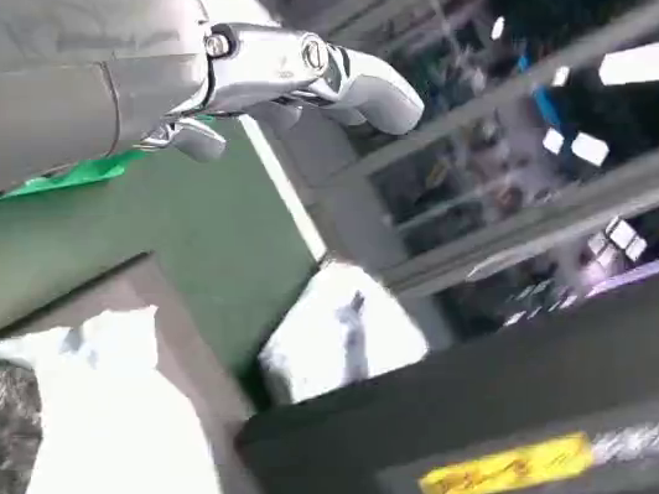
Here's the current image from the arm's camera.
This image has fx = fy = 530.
Question: How far is the surface at (652, 442) located from the surface at (619, 370)? Use a full sentence.
Answer: The surface at (652, 442) and the surface at (619, 370) are 39 millimetres apart.

Question: The surface at (445, 467) and the surface at (278, 463): distance? Reply in plain English.
Answer: Straight-line distance, the surface at (445, 467) to the surface at (278, 463): 97 millimetres.

Question: Which one is deeper in the image, the surface at (652, 442) or the surface at (278, 463)? Use a full sentence.
Answer: Depth comparison of the surface at (278, 463) and the surface at (652, 442): the farther is the surface at (278, 463).

Question: Where along the depth axis is the surface at (529, 351), counting from the camera? Use a full sentence.
Answer: Measured from the camera, the surface at (529, 351) is 255 millimetres away.

Question: Is the surface at (285, 473) located more distant from the camera compared to the surface at (619, 370)?
Answer: Yes

Question: What is the distance between the camera and the surface at (445, 467)? Use a full sentence.
Answer: Measured from the camera, the surface at (445, 467) is 283 millimetres away.

Question: Taking 540 millimetres as the threshold, is the surface at (610, 425) beyond it from the camera?
Answer: No

